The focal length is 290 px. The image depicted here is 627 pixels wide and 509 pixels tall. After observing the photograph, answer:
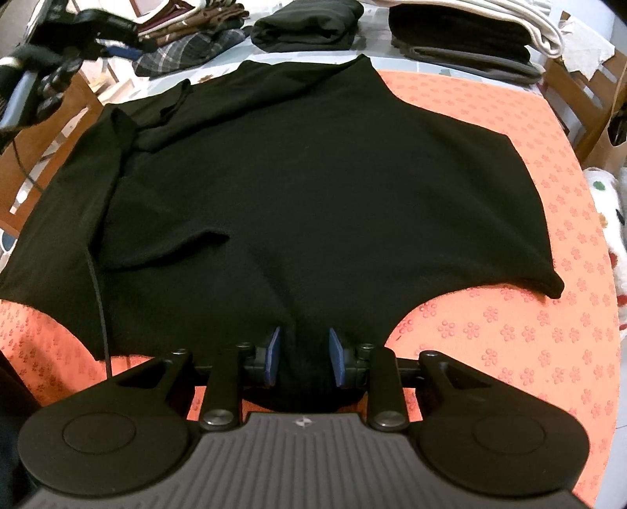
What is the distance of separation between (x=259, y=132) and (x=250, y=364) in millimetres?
254

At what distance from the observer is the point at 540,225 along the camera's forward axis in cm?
17.1

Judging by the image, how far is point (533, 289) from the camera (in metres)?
0.166

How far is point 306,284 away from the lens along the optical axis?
0.191 metres

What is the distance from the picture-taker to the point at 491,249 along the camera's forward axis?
0.176 m

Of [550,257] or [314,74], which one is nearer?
[550,257]

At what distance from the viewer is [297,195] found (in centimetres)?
22.9

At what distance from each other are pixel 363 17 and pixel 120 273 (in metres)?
0.704

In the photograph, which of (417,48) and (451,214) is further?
(417,48)

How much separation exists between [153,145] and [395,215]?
29.8cm

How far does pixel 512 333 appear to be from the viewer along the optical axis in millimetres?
156

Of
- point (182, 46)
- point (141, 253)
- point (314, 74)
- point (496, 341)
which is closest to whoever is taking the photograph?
point (496, 341)

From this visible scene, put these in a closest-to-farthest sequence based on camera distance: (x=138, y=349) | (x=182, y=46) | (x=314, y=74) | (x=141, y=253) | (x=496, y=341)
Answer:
(x=496, y=341)
(x=138, y=349)
(x=141, y=253)
(x=314, y=74)
(x=182, y=46)

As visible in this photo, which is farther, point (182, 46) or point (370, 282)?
point (182, 46)

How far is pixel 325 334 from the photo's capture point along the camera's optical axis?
0.565 ft

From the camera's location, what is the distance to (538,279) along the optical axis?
0.155 m

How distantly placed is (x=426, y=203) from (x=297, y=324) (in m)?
0.130

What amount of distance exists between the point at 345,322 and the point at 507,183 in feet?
0.585

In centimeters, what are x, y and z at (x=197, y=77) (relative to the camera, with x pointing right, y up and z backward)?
(-20.0, 34.0, -42.4)

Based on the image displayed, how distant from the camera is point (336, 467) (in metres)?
0.044

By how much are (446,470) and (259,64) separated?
0.443 meters

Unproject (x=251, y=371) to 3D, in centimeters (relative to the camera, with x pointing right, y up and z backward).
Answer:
(-1.8, -3.5, -9.1)

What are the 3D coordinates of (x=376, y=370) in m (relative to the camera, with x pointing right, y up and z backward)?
(0.020, -0.031, -0.081)
